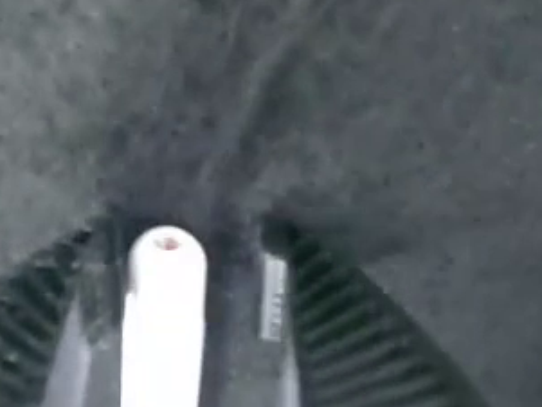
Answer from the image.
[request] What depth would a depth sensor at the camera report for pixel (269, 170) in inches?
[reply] 4.5 inches
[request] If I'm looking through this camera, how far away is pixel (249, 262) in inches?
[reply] 4.9 inches
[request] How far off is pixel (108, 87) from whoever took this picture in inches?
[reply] 4.2 inches
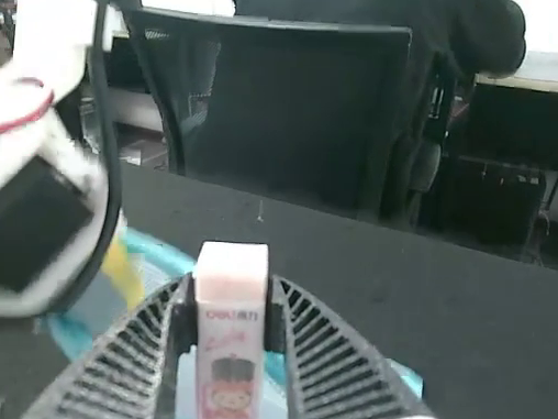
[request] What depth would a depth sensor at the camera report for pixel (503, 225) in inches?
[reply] 64.3 inches
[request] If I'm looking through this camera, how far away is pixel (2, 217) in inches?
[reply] 5.3 inches
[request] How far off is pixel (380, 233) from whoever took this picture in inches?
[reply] 17.0 inches
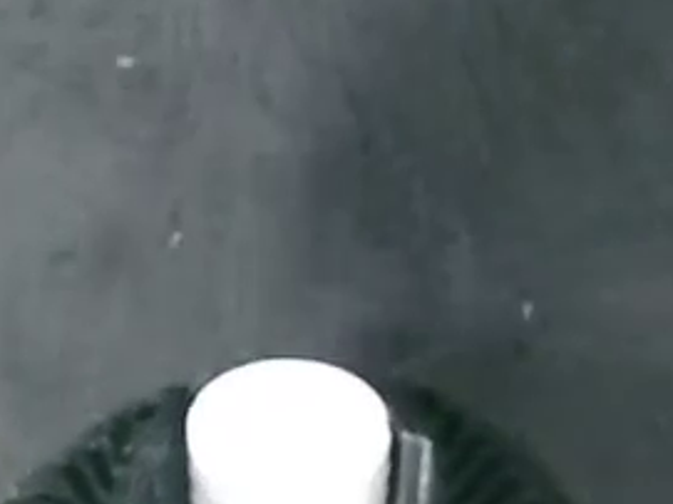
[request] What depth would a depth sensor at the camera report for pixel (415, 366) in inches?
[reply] 5.5 inches
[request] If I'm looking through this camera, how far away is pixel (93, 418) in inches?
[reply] 6.0 inches
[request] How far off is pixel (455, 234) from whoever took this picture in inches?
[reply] 5.0 inches
